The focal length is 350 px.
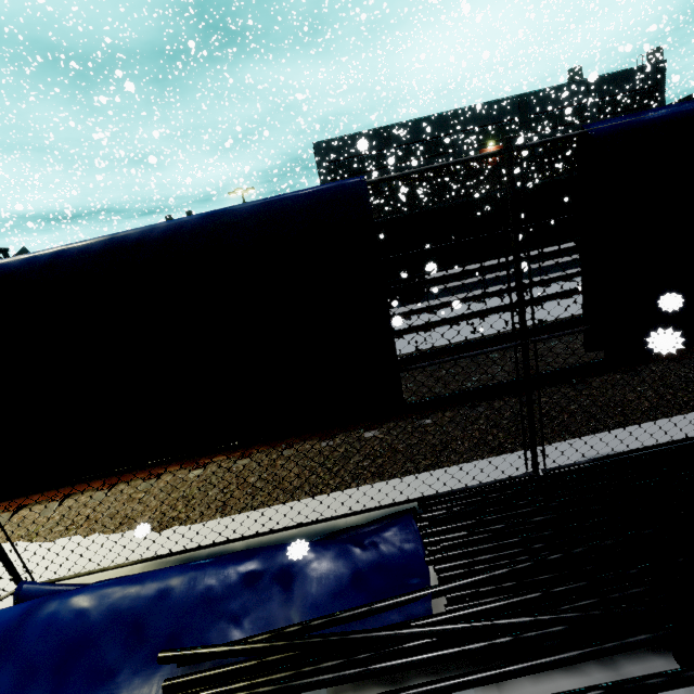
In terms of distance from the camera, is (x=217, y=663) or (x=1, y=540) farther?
(x=1, y=540)

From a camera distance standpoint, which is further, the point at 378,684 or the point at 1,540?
the point at 1,540

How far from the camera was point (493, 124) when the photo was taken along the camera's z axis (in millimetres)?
40344

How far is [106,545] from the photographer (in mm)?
4082

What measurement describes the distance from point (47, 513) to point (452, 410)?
5.96 m

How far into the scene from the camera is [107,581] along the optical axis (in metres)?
2.97

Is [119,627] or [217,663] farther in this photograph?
[119,627]

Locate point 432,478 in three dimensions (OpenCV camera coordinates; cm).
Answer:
(97, 150, 395)

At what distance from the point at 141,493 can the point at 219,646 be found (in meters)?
3.13

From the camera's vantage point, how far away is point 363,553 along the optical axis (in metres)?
3.03

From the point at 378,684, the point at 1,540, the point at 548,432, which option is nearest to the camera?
the point at 378,684

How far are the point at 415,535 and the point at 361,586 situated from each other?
63cm

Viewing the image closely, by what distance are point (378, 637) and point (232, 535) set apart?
2.14 m

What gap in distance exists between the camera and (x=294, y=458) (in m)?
4.77

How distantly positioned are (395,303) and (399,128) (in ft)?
127

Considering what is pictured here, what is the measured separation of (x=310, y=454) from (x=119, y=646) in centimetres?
258

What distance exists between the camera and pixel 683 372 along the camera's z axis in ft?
15.4

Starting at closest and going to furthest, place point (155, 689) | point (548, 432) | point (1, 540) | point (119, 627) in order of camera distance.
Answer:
point (155, 689)
point (119, 627)
point (548, 432)
point (1, 540)

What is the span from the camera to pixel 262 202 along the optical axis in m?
2.65

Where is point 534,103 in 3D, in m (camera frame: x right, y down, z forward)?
(20.28, -26.40, 37.62)

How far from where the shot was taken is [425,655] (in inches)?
83.0

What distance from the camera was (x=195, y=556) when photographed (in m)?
3.62

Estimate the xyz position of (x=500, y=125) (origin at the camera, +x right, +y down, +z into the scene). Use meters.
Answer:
(17.92, -25.90, 40.53)
